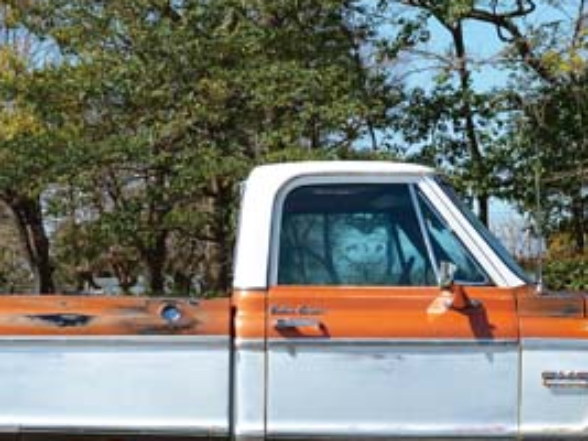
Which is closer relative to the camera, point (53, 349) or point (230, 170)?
point (53, 349)

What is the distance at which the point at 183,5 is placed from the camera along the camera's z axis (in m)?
27.2

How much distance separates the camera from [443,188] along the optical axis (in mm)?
7589

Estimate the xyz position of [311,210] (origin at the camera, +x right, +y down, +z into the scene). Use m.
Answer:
(0.09, -0.05, 7.51)

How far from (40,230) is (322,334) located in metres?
32.8

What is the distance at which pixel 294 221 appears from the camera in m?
7.49

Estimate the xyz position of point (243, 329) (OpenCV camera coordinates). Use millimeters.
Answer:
(-242, 522, 7181)

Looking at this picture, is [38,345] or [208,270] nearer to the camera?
[38,345]

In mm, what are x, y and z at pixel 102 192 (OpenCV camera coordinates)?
(-3661, -527, 28683)

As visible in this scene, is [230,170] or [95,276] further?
[95,276]

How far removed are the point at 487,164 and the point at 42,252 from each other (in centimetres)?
1521

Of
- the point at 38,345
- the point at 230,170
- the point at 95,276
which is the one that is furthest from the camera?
the point at 95,276

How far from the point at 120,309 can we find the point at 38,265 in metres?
33.0

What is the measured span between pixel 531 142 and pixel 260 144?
564 cm

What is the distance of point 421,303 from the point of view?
23.9ft

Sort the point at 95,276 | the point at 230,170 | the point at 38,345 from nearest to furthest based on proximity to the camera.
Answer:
the point at 38,345
the point at 230,170
the point at 95,276

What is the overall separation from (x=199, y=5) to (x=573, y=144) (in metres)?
7.36

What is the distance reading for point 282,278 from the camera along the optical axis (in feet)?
24.1

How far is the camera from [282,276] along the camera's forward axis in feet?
24.1

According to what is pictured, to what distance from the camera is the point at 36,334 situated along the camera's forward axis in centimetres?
717

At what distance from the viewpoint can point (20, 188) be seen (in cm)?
2812

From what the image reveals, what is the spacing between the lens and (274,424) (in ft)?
23.5

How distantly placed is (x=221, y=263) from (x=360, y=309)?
70.1 feet
